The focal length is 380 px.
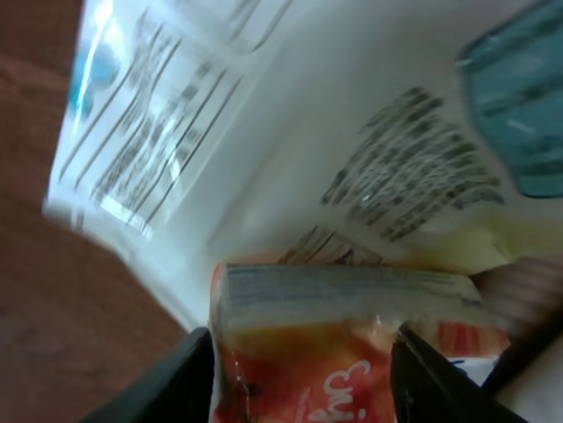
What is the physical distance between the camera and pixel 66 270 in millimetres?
214

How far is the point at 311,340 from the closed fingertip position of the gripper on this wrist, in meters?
0.004

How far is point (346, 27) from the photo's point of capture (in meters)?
0.116

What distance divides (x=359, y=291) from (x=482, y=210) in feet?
0.146

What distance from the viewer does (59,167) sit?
0.192 metres

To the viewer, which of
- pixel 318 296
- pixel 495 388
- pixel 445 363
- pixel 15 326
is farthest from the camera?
pixel 15 326

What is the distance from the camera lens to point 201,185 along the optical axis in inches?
5.91

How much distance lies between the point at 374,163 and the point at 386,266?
0.035 meters

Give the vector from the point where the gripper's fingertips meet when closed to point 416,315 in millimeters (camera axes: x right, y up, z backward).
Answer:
(35, 4, -14)

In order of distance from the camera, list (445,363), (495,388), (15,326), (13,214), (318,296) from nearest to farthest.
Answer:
(445,363)
(318,296)
(495,388)
(13,214)
(15,326)

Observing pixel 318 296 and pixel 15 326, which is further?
pixel 15 326

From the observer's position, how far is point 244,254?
0.149 meters

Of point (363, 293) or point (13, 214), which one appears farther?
point (13, 214)

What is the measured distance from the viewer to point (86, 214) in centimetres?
19.2

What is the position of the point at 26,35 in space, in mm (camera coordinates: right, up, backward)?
(-115, 80, -177)

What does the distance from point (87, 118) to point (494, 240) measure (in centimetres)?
17.1

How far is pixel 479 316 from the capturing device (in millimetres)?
117

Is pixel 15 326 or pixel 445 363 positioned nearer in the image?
pixel 445 363

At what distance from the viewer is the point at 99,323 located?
0.699ft

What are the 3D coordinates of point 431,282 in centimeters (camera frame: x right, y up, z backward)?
(4.9, -2.3, -12.1)

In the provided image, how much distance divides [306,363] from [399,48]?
0.303ft

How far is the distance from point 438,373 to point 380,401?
4.1 cm

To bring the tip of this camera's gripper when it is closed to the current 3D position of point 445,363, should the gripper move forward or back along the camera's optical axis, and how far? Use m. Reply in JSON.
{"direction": "back", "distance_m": 0.023}

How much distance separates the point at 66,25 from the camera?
0.164 meters

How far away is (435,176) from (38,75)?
0.593ft

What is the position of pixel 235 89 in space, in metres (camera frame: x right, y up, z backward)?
(-0.016, 0.043, -0.136)

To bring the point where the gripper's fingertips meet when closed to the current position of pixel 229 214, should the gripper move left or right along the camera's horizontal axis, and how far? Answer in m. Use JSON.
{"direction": "left", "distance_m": 0.025}
